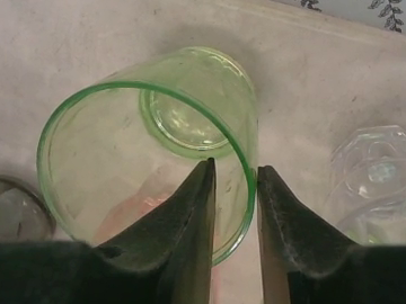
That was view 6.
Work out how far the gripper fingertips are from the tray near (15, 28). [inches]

About 5.5 in from the tray near (15, 28).

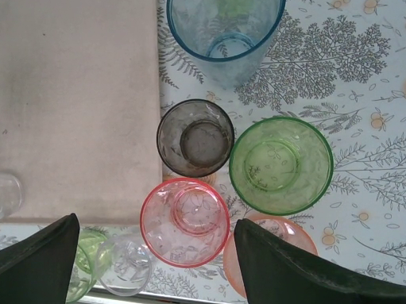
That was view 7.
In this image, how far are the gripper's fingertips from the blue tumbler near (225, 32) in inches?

11.4 in, roughly.

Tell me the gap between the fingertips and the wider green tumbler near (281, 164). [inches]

About 9.5 in.

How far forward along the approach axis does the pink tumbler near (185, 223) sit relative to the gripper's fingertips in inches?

Still 4.7 in.

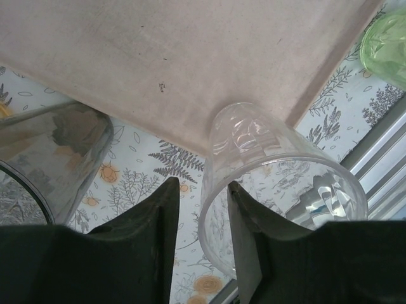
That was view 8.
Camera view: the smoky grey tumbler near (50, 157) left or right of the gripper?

Should be left.

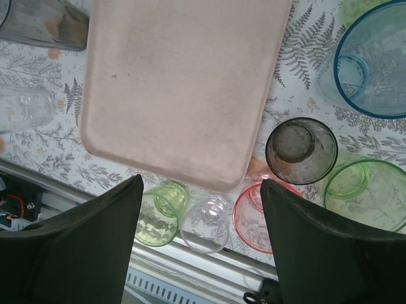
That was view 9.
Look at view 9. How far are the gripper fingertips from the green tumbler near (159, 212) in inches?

approx 10.8 in

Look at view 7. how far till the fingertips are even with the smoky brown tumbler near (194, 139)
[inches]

The smoky brown tumbler near (194, 139) is 7.7 in ahead.

